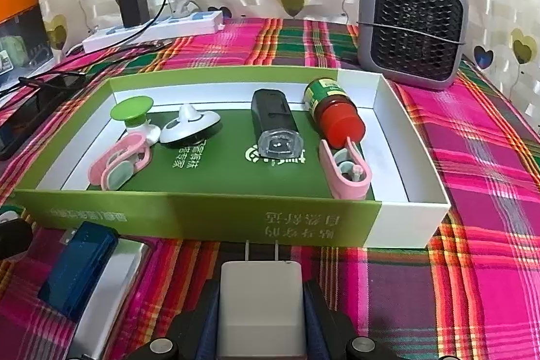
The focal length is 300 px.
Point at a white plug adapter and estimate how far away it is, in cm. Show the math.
Location: (261, 317)
Opposite edges: (220, 304), (303, 306)
Size in pixels = √((303 − 220)² + (306 − 304)²) = 83 px
True size ≈ 3.1 cm
Distance from the camera = focal length × true size / size in pixels = 300 × 3.1 / 83 = 11.2 cm
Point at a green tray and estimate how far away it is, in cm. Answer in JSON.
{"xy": [212, 220], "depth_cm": 13.7}
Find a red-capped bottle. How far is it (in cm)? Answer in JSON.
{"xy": [333, 108], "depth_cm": 18.2}
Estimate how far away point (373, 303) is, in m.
0.13
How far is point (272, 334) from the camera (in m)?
0.10
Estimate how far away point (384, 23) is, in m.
0.23
